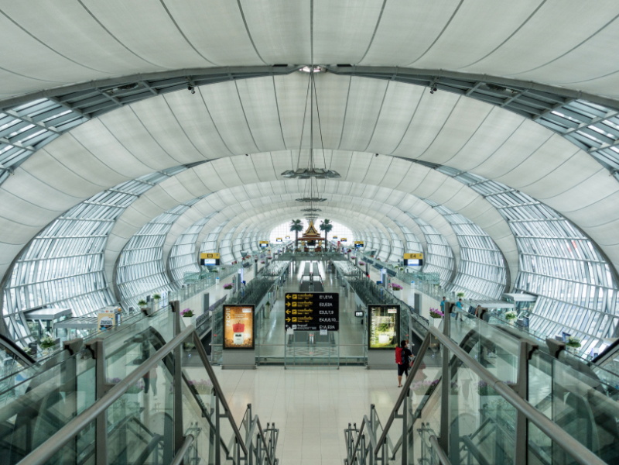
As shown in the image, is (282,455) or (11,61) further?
(11,61)

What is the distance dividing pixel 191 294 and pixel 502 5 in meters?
27.2

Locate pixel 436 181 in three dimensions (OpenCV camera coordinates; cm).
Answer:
(1109, -442, 3966)

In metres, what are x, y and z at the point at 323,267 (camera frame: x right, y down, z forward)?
(2.08, 5.12, 66.25)

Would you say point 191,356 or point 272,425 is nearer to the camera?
point 191,356

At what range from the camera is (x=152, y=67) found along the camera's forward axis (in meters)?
15.4

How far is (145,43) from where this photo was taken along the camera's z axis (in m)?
12.9

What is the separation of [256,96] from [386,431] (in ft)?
66.3

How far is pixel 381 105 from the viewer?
2436cm

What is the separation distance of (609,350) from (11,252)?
105 feet

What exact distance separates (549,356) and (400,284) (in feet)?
131

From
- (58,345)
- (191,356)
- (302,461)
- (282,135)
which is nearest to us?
(191,356)

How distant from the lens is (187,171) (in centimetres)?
3891

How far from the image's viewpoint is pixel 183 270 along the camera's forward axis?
72.8 m

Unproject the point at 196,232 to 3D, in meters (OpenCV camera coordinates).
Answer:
(-17.83, 0.06, 72.06)

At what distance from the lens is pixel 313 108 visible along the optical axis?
81.4 feet

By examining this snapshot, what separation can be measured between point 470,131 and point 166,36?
18.0 metres

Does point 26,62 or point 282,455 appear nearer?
point 282,455

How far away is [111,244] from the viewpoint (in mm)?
44188

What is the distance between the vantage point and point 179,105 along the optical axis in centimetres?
2386

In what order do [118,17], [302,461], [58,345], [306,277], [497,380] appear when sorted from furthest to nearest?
[306,277]
[58,345]
[118,17]
[302,461]
[497,380]

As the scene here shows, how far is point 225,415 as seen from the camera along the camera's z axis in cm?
560

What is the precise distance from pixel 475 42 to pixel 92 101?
1730cm
